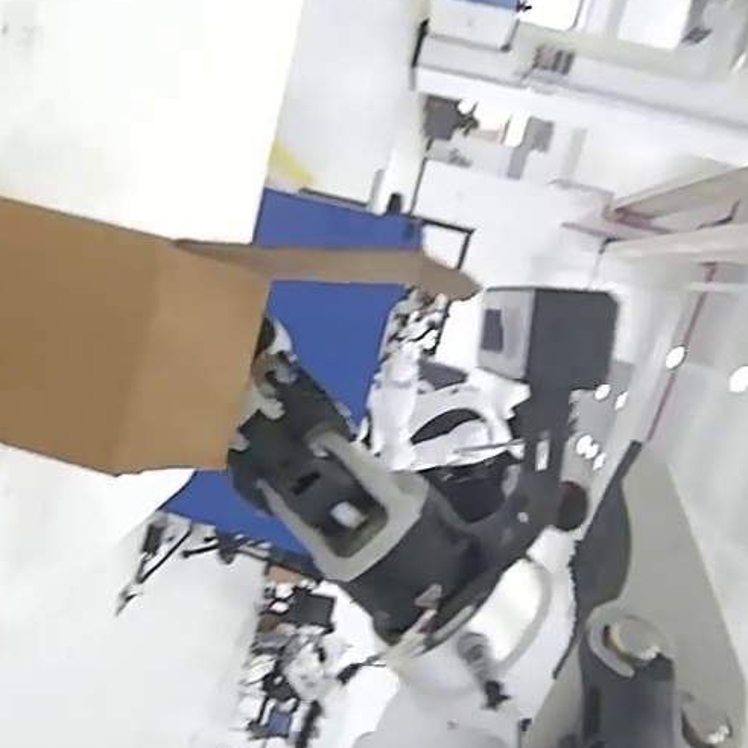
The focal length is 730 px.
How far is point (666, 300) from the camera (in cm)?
766.9
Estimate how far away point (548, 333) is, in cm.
24.3
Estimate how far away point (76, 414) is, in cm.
23.9
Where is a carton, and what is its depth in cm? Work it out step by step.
Location: (57, 356)
Opposite edges: (172, 466), (203, 245)
Size in the image = sqrt((203 - 172)^2 + (466 - 245)^2) = 223 px
Real size ≈ 7.6 cm
Depth = focal length * real size / size in the image = 730 * 7.6 / 223 = 24.9 cm
